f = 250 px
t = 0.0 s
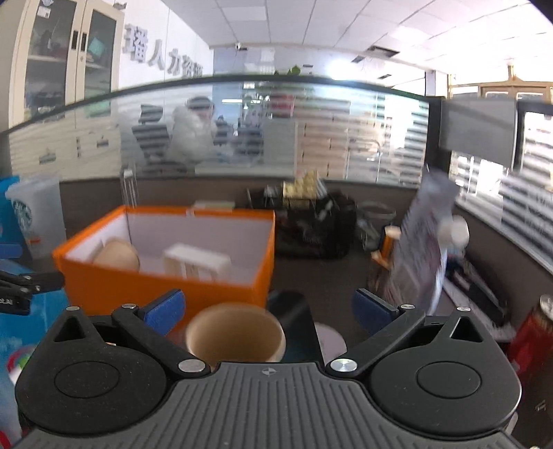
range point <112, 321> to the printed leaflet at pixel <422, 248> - 0.23 meters
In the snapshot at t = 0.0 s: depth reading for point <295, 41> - 3.70 meters
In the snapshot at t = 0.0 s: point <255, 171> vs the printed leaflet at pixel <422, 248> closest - the printed leaflet at pixel <422, 248>
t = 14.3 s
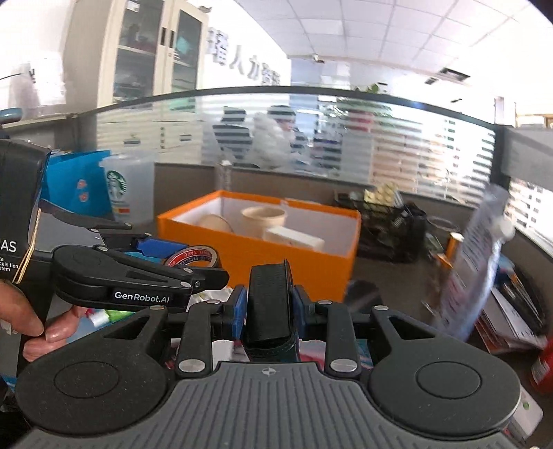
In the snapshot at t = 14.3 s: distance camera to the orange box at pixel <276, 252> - 0.30 meters
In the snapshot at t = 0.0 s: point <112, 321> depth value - 0.08 meters
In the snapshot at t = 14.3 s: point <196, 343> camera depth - 0.07 meters
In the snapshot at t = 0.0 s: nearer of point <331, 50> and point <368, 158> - point <368, 158>
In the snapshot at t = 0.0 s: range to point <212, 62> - 4.15 meters
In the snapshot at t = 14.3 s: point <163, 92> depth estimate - 1.14 meters
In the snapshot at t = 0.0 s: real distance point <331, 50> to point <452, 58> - 2.34 meters
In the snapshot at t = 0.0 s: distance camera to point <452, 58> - 2.79 meters
